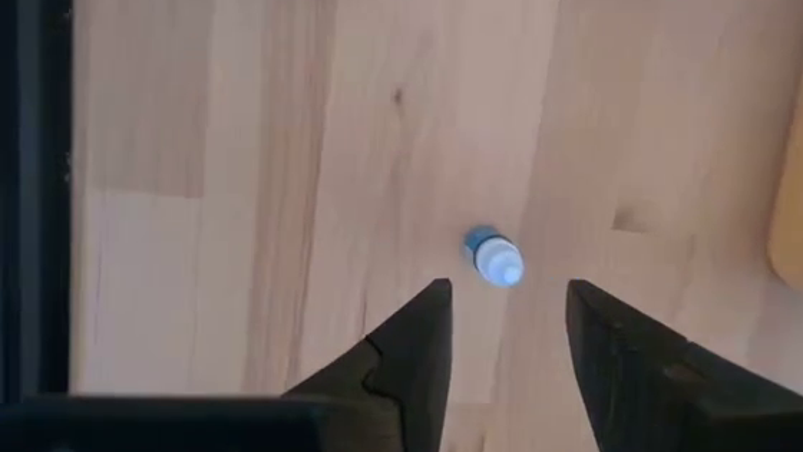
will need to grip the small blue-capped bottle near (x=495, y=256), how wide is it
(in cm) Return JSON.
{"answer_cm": 1.7}
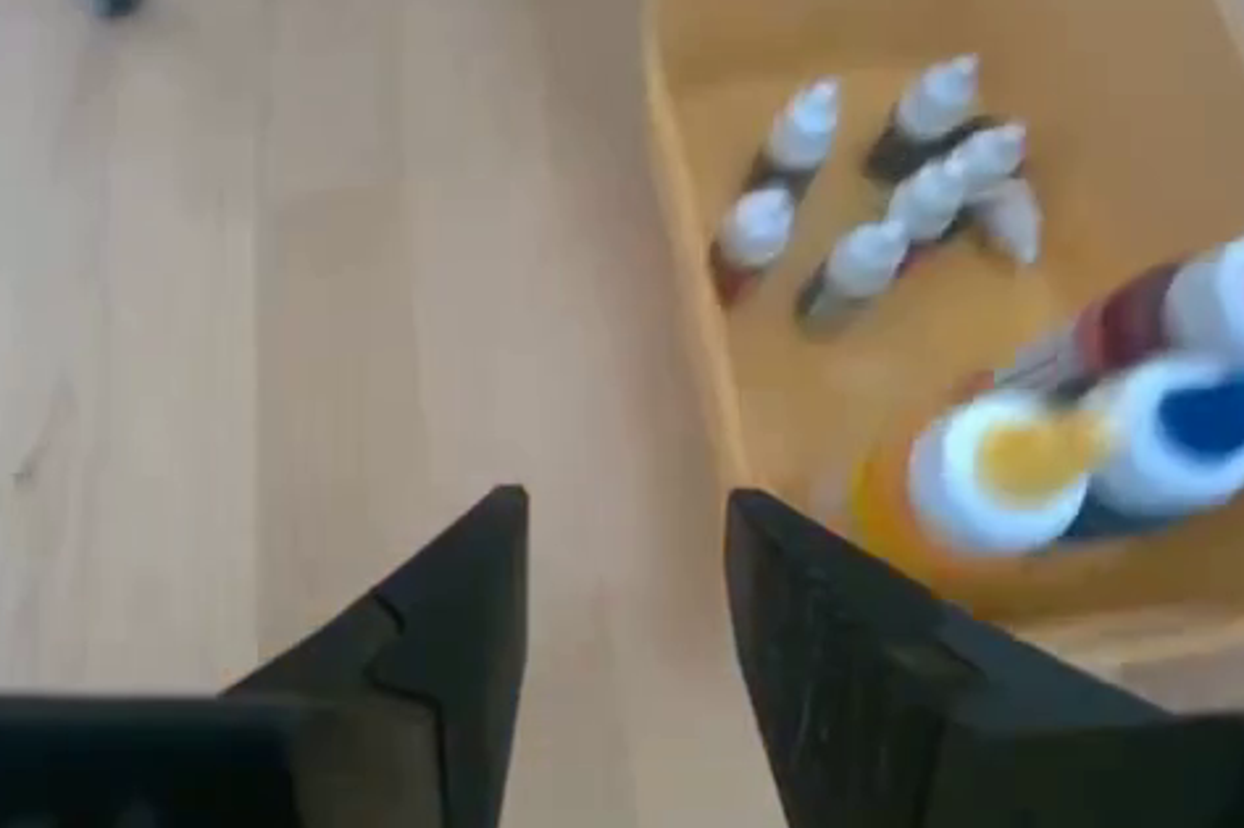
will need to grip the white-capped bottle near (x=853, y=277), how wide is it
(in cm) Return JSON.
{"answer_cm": 1.7}
